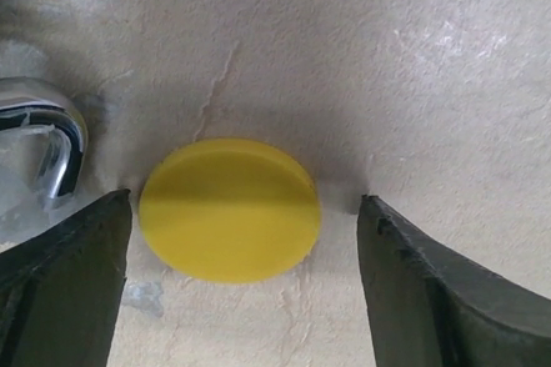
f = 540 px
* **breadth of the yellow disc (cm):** 4.8
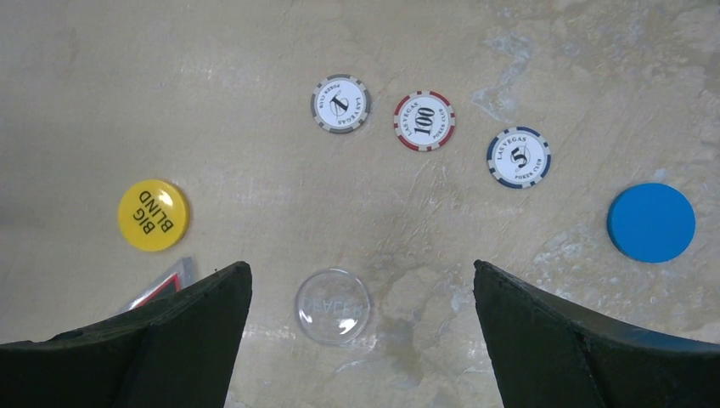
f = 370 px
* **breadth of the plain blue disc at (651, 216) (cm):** 5.2
